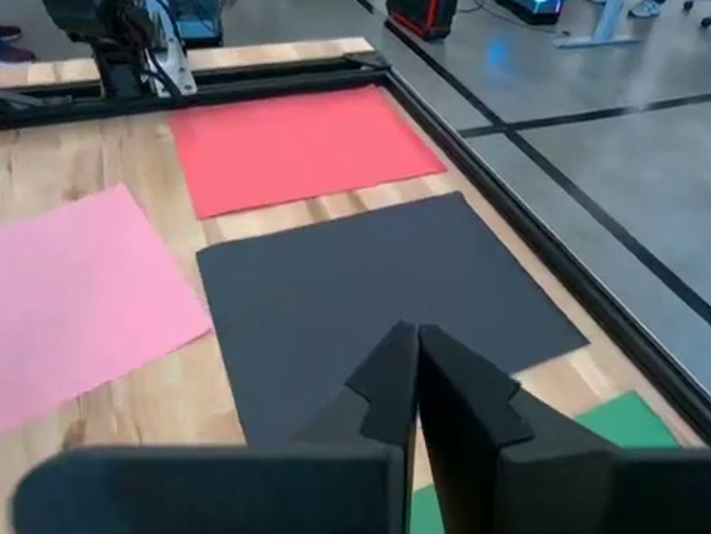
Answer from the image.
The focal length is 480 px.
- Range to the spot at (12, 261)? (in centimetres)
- 45.3 cm.
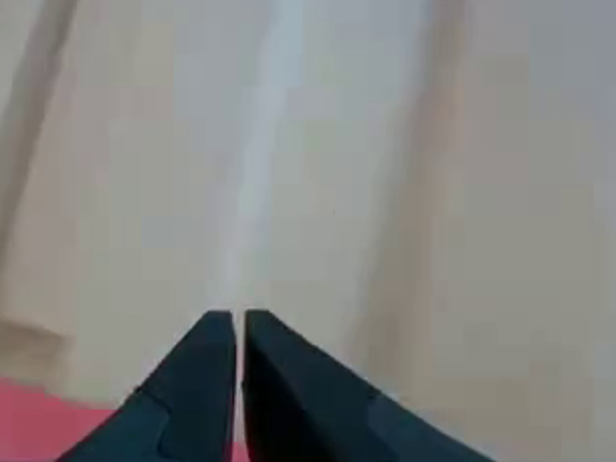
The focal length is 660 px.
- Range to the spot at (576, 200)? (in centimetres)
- 17.3 cm.
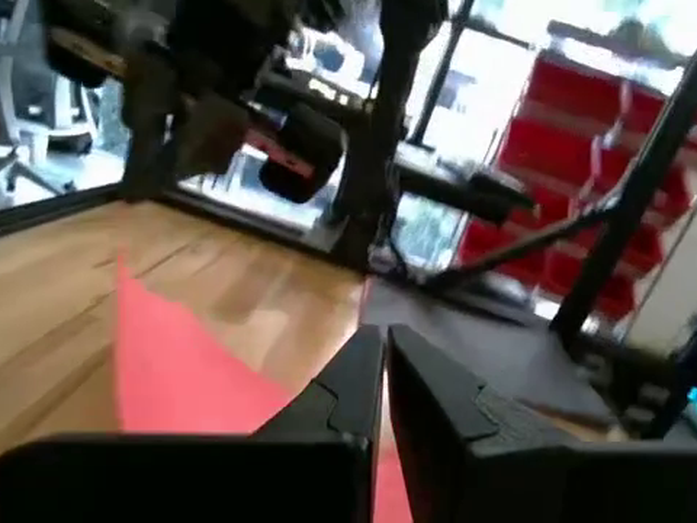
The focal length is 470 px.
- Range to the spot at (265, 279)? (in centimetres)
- 57.4 cm.
